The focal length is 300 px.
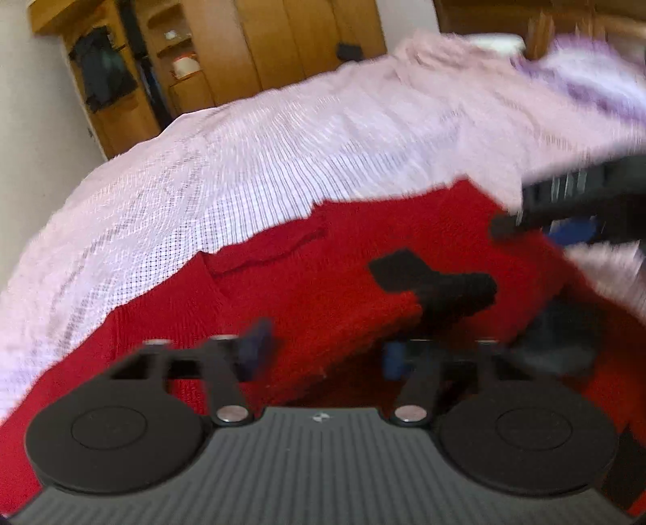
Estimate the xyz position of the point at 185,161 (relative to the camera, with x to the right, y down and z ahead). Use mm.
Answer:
(-328, -240, 668)

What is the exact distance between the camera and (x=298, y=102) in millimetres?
815

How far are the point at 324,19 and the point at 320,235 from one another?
2700mm

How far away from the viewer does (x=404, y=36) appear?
1967mm

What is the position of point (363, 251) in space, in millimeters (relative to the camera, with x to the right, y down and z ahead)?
(38, -8, 267)

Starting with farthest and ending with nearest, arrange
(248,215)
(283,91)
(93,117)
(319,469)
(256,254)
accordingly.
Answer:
1. (93,117)
2. (283,91)
3. (248,215)
4. (256,254)
5. (319,469)

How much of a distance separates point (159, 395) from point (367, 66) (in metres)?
1.467

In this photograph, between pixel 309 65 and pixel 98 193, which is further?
pixel 309 65

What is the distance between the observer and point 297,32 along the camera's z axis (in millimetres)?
2070

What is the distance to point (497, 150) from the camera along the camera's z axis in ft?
1.222

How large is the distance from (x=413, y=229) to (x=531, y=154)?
266 millimetres

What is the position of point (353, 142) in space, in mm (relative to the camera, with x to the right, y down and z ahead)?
(51, -186, 458)

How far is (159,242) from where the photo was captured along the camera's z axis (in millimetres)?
390

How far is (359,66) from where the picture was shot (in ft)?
4.039

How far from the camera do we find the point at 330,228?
307 millimetres

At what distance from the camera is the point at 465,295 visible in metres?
0.149

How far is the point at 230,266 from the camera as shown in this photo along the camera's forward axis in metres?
0.304

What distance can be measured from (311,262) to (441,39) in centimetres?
107.3

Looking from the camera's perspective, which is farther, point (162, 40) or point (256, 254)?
point (162, 40)

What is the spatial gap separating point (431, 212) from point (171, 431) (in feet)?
0.926

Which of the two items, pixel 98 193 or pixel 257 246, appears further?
pixel 98 193

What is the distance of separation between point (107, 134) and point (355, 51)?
2.668 metres

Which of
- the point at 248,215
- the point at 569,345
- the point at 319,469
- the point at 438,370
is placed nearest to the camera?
the point at 319,469
